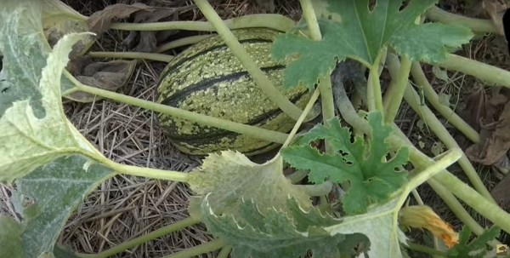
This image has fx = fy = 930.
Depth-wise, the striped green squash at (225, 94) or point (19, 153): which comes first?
point (19, 153)

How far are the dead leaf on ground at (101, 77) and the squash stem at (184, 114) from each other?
0.25 m

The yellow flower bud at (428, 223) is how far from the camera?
1.07 m

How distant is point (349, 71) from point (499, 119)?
0.22 m

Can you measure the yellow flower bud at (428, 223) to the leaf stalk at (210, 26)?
0.44 m

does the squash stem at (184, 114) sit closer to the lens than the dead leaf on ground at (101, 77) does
yep

